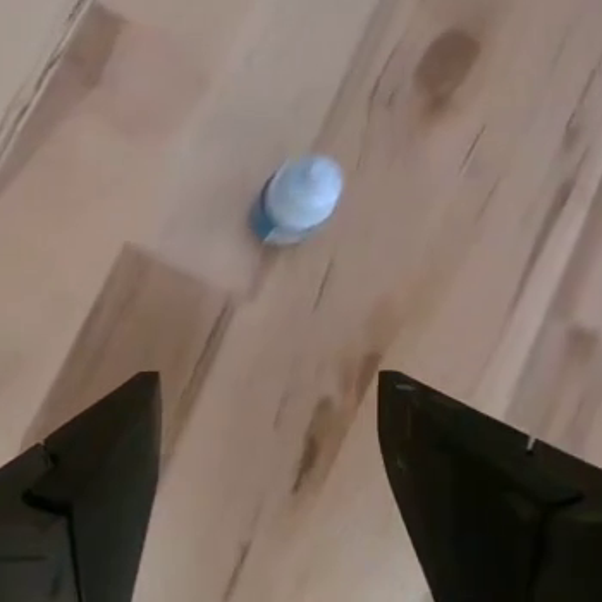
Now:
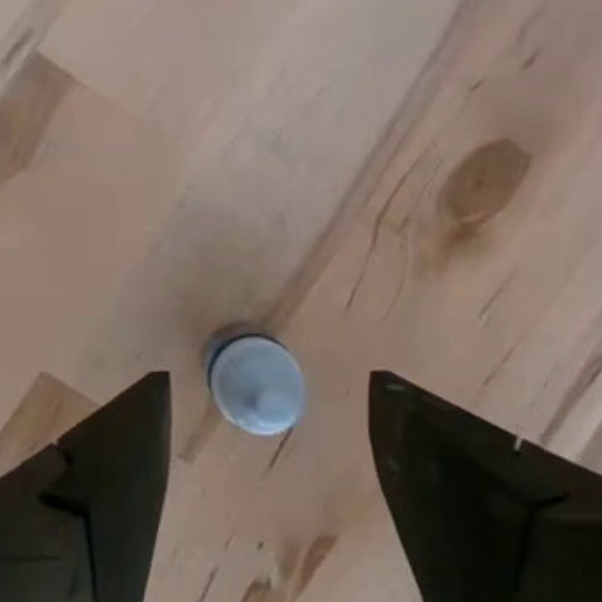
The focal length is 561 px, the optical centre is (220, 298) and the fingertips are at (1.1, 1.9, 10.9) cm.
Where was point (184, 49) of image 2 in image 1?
out of view
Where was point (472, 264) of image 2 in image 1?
[450, 121]
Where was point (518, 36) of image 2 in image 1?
out of view
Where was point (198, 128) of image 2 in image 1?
[224, 45]
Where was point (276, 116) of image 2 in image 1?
[280, 30]
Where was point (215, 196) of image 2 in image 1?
[244, 93]
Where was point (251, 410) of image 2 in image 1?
[304, 190]
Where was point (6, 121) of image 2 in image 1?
[79, 52]
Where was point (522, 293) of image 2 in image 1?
[493, 141]
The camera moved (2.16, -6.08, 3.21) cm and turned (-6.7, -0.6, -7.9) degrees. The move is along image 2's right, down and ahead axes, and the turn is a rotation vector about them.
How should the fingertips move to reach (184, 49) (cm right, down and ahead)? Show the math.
Match in image 1: out of view, so can't triangulate
Depth by eye ≈ 14.1 cm
Right of the camera = (x - centre x) * depth / focal length = (184 - 220) * 14.1 / 561 = -0.9 cm
Down from the camera = (y - centre y) * depth / focal length = (49 - 298) * 14.1 / 561 = -6.3 cm
From the fingertips = (right, down, depth) - fingertips = (-0.9, -6.3, 14.1) - (1.1, 1.9, 10.9) = (-2.0, -8.2, 3.2) cm
Would closing now pinch that exact spot? no
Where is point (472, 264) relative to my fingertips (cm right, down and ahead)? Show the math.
Match in image 1: (450, 121)
Lens distortion: small
With the camera's turn undone = (450, 121) rotated by (6.7, 0.6, 7.9) degrees = (495, 81)
Disparity in y = 81 - 264 = -183 px
Pixels from centre = 81 - 298 = -217 px
Depth = (focal length * move down - pixels from centre * move ahead) / disparity = (561 * (-6.08) - (-217) * 3.21) / (-183) = (-3410.88 - (-696.57)) / (-183) = -2714.31 / (-183) = 14.8 cm
Right of the camera = (x - centre x) * depth / focal length = (472 - 220) * 14.8 / 561 = 6.6 cm
Down from the camera = (y - centre y) * depth / focal length = (264 - 298) * 14.8 / 561 = -0.9 cm
From the fingertips = (right, down, depth) - fingertips = (6.6, -0.9, 14.8) - (1.1, 1.9, 10.9) = (5.5, -2.8, 3.9) cm
Would closing now pinch that exact spot? no
